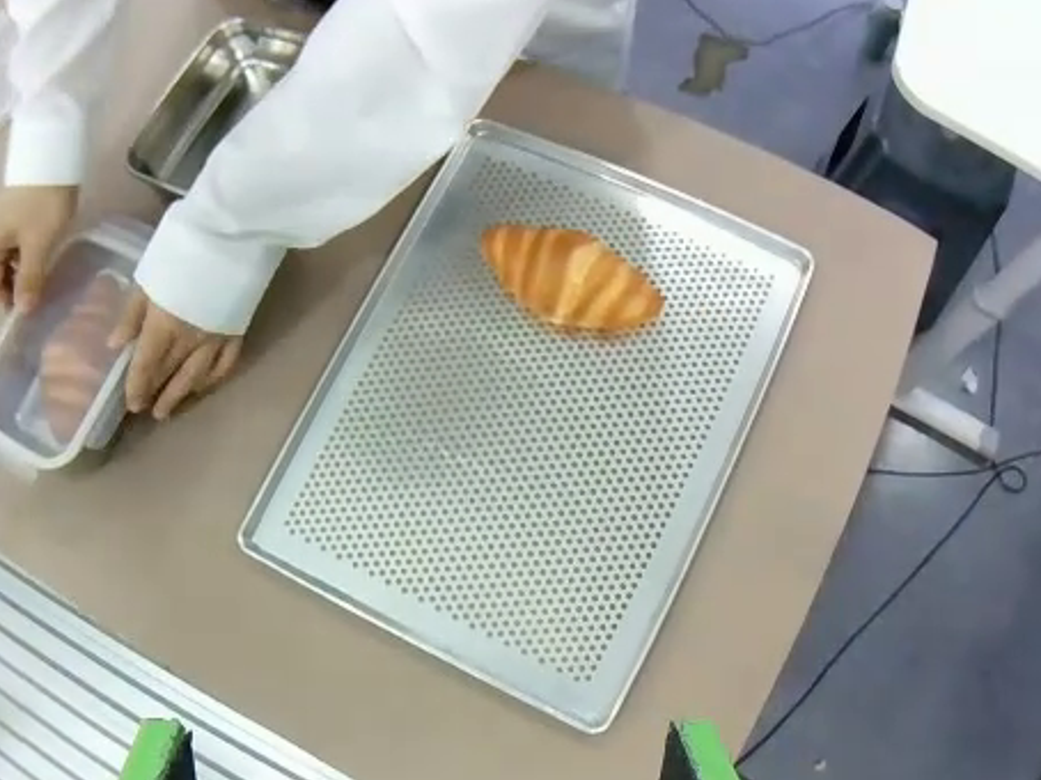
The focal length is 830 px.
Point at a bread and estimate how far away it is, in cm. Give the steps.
Position in the image: (567, 278)
Opposite edges: (482, 235), (652, 320)
Size in pixels = sqrt((652 - 482)^2 + (320 - 235)^2) = 190 px
Actual size ≈ 14.4 cm
Depth = focal length * actual size / size in pixels = 830 * 14.4 / 190 = 62.9 cm
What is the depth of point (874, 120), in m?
1.11
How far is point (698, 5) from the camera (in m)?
1.68
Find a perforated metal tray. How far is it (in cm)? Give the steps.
Position in the image: (496, 485)
Opposite edges: (355, 321), (716, 501)
Size in pixels = sqrt((716 - 355)^2 + (501 - 321)^2) = 403 px
Actual size ≈ 30.9 cm
Depth = focal length * actual size / size in pixels = 830 * 30.9 / 403 = 63.6 cm
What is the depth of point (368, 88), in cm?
45.9
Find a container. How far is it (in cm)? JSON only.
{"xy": [246, 56], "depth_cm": 69.6}
